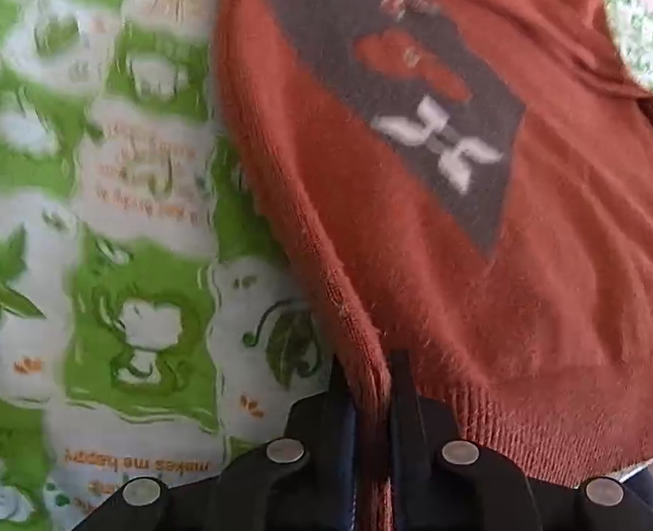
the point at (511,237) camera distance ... 18 centimetres
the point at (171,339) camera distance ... 11 centimetres
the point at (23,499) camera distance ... 8 centimetres
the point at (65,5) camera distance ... 14 centimetres
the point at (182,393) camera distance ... 11 centimetres
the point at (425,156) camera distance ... 18 centimetres
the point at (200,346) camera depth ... 12 centimetres
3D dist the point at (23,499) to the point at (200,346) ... 6 centimetres
